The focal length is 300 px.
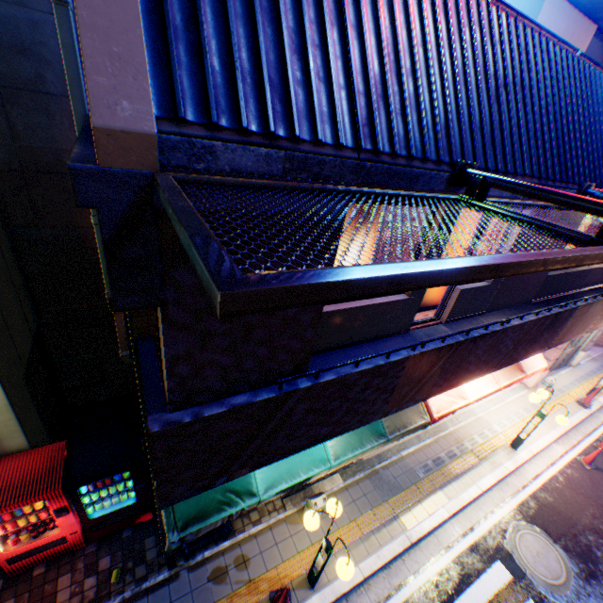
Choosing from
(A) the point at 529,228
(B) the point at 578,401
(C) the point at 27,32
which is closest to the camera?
(A) the point at 529,228

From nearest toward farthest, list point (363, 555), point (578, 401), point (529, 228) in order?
point (529, 228), point (363, 555), point (578, 401)

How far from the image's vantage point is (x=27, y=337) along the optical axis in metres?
5.71

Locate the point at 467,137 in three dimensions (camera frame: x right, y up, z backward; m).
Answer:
(1.46, 1.44, -2.65)

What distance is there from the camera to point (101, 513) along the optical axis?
5.61m

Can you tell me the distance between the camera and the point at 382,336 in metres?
5.64

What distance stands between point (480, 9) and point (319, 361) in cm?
442

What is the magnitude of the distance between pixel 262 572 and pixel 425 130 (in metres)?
7.73

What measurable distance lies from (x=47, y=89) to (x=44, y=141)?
2.61 feet

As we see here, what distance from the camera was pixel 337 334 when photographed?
4969 mm

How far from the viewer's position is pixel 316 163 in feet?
6.32

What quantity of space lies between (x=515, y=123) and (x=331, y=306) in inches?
119

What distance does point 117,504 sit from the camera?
227 inches

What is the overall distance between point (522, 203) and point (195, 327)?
10.8 feet

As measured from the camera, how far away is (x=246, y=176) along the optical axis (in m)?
1.76

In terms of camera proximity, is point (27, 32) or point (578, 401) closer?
point (27, 32)

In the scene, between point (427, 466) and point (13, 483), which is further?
point (427, 466)

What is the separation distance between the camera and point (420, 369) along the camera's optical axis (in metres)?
4.04

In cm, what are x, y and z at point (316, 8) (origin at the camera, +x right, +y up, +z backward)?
(9, 187, -192)

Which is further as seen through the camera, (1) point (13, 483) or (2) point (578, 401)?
(2) point (578, 401)

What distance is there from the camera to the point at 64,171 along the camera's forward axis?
17.9ft

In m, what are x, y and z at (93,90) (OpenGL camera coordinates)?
(-0.87, 0.88, -1.26)

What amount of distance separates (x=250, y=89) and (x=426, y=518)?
29.9 ft
